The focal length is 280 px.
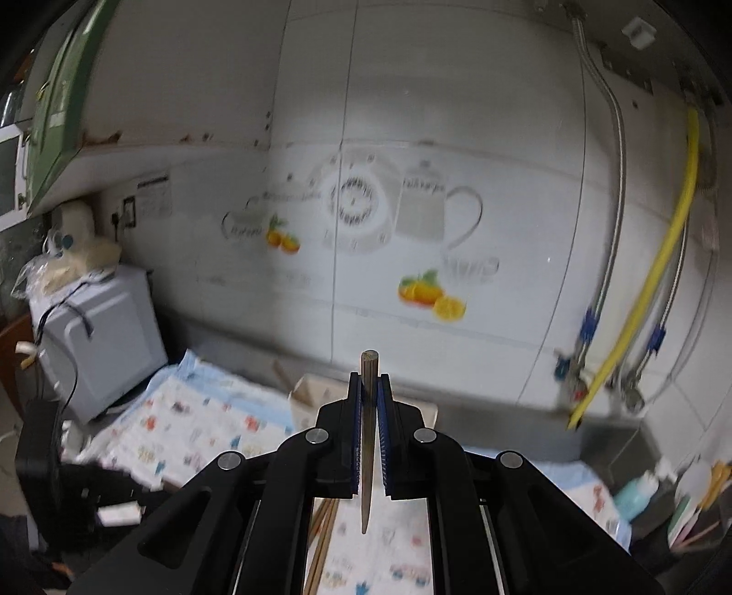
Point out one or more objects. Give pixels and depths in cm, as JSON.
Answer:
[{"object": "caddy", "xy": [316, 389], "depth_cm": 40.1}]

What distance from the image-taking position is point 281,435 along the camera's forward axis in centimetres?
45.4

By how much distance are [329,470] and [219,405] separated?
0.531 m

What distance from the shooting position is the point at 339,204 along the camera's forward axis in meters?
0.375

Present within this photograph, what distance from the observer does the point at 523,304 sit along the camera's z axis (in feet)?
1.136

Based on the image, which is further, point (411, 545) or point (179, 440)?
point (179, 440)

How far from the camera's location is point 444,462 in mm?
67

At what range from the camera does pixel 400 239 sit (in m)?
0.369

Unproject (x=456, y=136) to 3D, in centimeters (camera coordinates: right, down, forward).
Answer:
(11.5, -21.9, 29.0)

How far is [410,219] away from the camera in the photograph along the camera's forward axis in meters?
0.354

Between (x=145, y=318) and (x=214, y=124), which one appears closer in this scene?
(x=214, y=124)

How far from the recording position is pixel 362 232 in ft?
1.251

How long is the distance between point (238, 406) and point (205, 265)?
292 millimetres

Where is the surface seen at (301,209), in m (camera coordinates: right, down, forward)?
(-0.095, -0.152, 0.394)

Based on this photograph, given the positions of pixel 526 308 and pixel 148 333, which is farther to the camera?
pixel 148 333

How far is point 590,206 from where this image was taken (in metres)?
0.262

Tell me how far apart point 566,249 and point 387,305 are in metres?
0.271

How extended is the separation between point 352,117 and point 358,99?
30mm
